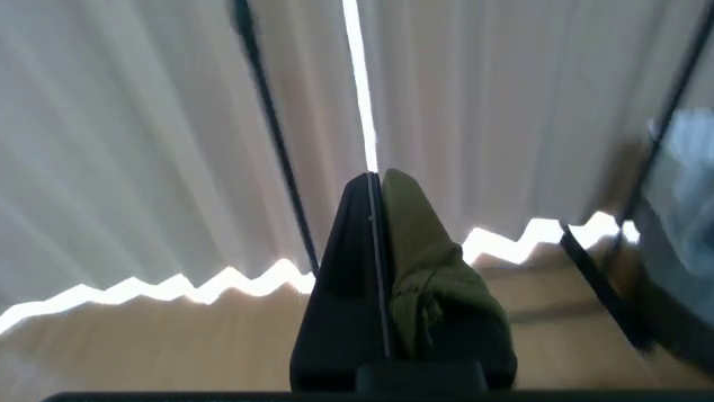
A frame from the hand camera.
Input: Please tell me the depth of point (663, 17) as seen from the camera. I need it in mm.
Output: Point (663, 17) sits 743 millimetres from the camera.
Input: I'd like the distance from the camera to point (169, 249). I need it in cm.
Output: Along the camera's viewing axis, point (169, 249) is 105.0 centimetres out.
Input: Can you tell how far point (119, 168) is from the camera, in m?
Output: Seen from the camera, point (119, 168) lies at a depth of 0.872 metres.
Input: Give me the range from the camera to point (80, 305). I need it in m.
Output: From the lens, point (80, 305) is about 1.192 metres away.
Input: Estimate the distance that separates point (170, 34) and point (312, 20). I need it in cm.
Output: The 3D distance between point (170, 34) and point (312, 20) comes to 26.8 centimetres.
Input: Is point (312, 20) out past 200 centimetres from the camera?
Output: no
